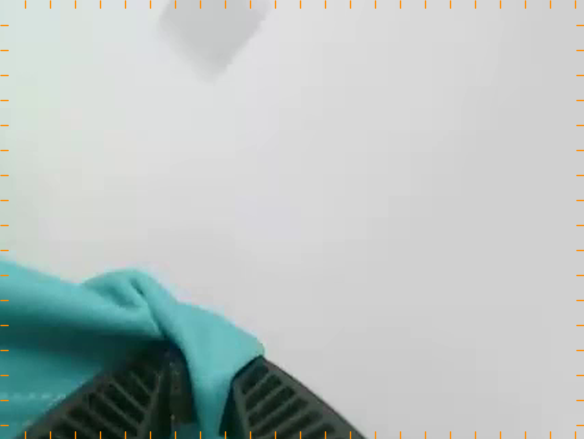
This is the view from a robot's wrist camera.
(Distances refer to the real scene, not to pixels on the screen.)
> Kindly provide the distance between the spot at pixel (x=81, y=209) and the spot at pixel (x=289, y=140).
about 0.173 meters
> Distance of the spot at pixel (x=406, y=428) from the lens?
about 0.599 meters
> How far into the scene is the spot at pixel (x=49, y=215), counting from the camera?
about 0.480 meters
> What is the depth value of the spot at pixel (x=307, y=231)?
about 0.505 meters
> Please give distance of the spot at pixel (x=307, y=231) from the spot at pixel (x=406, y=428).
about 0.235 meters
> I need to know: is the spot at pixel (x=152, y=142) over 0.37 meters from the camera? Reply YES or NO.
YES
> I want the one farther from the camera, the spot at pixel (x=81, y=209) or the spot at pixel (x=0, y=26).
the spot at pixel (x=81, y=209)
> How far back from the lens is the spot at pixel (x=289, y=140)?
about 0.466 meters
